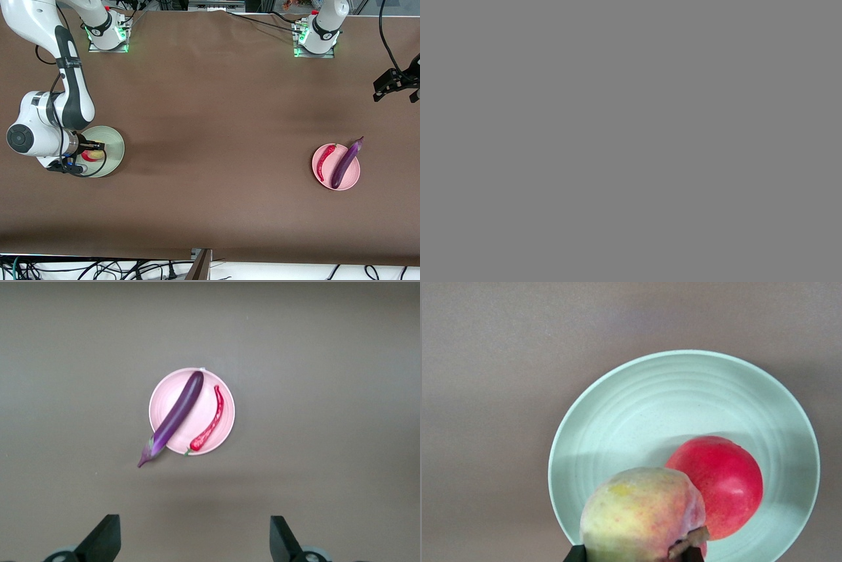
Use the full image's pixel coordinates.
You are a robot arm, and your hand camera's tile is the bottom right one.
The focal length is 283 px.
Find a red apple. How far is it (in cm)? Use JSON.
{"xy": [724, 483], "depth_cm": 18.6}
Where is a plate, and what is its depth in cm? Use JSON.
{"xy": [662, 402], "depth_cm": 23.2}
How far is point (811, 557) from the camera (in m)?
0.286
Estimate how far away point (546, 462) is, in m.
0.259
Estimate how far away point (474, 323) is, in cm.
21.9
